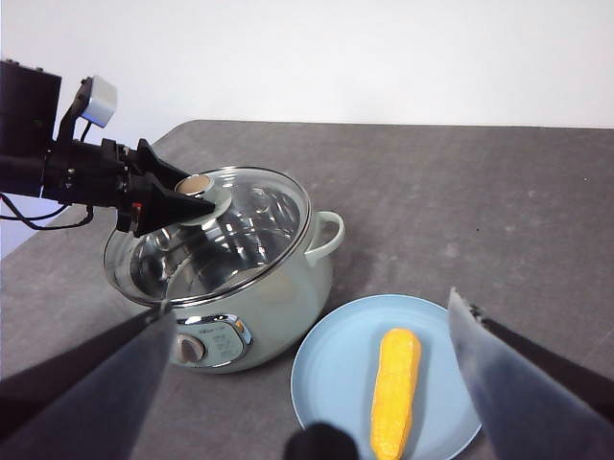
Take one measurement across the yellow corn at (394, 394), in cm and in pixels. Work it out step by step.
Actual size ≈ 3.5 cm
Edges: (374, 392), (412, 397)
Size in pixels = sqrt((412 - 374)^2 + (397 - 392)^2) = 38 px
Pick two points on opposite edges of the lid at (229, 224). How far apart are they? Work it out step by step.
Actual size ≈ 22.5 cm
Edges: (124, 294), (295, 182)
Size in pixels = sqrt((295 - 124)^2 + (294 - 182)^2) = 204 px
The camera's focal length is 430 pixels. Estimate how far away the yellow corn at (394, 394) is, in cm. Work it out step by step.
Distance from the camera = focal length * actual size / size in pixels = 430 * 3.5 / 38 = 39.6 cm
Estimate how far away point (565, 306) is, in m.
0.470
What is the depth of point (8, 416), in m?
0.064
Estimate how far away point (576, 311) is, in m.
0.462
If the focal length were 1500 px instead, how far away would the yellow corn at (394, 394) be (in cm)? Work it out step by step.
Distance from the camera = focal length * actual size / size in pixels = 1500 * 3.5 / 38 = 138.2 cm
